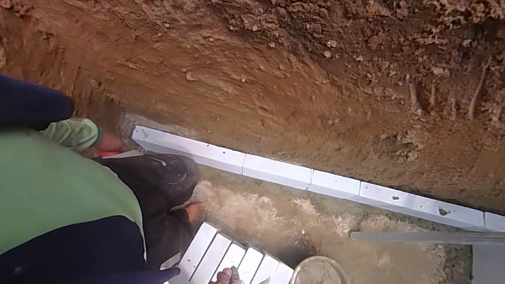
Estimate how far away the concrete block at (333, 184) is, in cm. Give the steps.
Endpoints: (310, 180), (359, 192)
Actual span ≈ 27.0 cm
Span in the image = √((359 - 310)² + (192 - 180)²) = 50 px
Focal length ≈ 230 px
Depth = focal length · actual span / span in the image = 230 · 27.0 / 50 = 124.2 cm
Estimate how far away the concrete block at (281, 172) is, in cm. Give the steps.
Endpoints: (243, 164), (310, 180)
Actual span ≈ 38.5 cm
Span in the image = √((310 - 243)² + (180 - 164)²) = 69 px
Depth = focal length · actual span / span in the image = 230 · 38.5 / 69 = 128.3 cm
